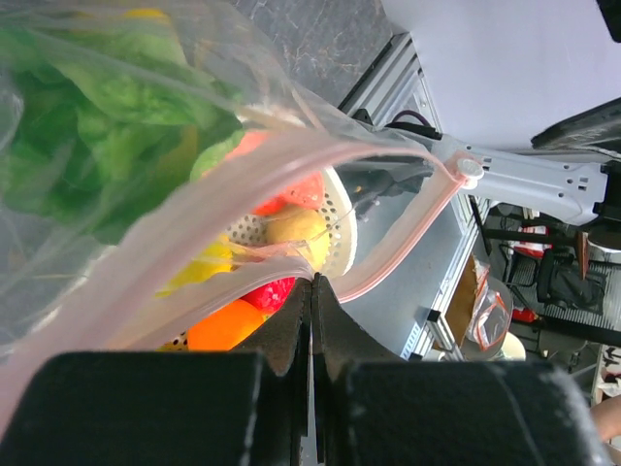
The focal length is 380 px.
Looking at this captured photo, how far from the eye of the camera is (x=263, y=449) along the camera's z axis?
0.05m

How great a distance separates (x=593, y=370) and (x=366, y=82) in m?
4.37

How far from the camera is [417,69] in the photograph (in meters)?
0.72

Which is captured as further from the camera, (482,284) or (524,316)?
(524,316)

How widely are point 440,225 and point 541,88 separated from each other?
33.5 cm

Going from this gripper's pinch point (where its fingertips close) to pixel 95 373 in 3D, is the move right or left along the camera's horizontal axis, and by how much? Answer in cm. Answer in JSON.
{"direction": "left", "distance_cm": 1.8}

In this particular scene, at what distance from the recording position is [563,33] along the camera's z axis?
0.57 meters

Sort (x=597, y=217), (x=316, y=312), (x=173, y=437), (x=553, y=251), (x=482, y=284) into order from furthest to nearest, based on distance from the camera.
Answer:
(x=553, y=251), (x=482, y=284), (x=597, y=217), (x=316, y=312), (x=173, y=437)

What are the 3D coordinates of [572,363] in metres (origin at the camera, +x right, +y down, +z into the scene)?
(2.621, 1.318, 3.834)

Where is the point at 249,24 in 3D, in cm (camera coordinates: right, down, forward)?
(-7.6, -24.0, 43.2)

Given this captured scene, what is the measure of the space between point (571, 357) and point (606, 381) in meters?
0.33

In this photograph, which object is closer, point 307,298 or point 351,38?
point 307,298

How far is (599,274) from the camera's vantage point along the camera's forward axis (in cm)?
353.1

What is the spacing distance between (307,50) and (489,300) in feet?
4.08

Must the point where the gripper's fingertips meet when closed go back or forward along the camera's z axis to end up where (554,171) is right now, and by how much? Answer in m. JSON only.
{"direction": "forward", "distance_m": 0.278}

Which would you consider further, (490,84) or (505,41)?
(490,84)

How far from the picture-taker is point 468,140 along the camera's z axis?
2.703ft

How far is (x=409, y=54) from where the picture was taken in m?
0.70

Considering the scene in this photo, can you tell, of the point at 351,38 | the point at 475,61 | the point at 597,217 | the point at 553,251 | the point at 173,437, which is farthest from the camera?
the point at 553,251

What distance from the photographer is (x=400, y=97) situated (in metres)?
0.69

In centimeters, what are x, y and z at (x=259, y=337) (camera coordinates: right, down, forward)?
(-1.3, 2.4, 8.7)

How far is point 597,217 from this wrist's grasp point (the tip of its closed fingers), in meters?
0.41

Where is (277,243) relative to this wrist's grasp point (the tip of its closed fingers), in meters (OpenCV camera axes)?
(-0.042, -0.009, 0.289)

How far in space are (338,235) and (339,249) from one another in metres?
0.02

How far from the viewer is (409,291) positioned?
2.601ft

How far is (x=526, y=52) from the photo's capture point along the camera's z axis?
61.8 centimetres

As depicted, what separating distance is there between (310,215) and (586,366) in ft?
14.67
